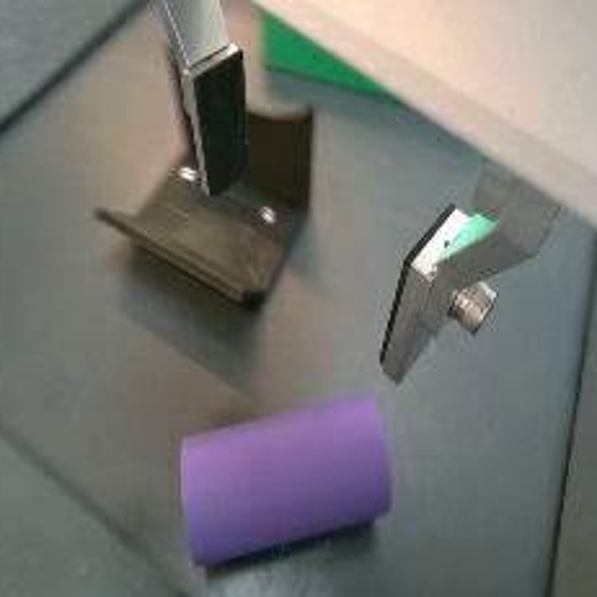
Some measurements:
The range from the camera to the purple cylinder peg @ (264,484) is 19.0cm.
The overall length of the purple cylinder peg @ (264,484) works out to 9.8cm.
